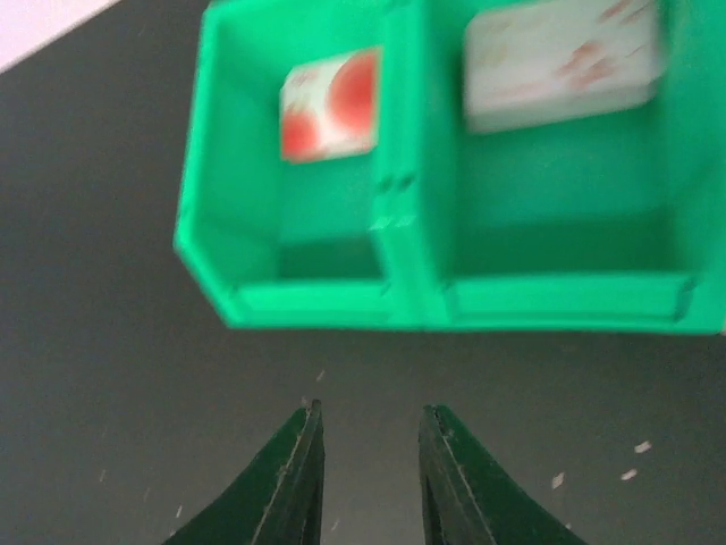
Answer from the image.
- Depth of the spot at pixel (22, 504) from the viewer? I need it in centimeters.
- It's about 35.8 cm away.
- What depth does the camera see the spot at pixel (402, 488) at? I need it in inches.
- Roughly 9.3 in from the viewpoint.
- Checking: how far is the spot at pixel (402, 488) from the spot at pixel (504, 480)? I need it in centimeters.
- Somewhere around 19.5 cm.
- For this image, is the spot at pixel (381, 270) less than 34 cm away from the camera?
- Yes.
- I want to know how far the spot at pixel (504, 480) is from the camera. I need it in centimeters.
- Somewhere near 6.1 cm.
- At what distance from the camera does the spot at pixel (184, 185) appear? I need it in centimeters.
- It's 23.3 cm away.
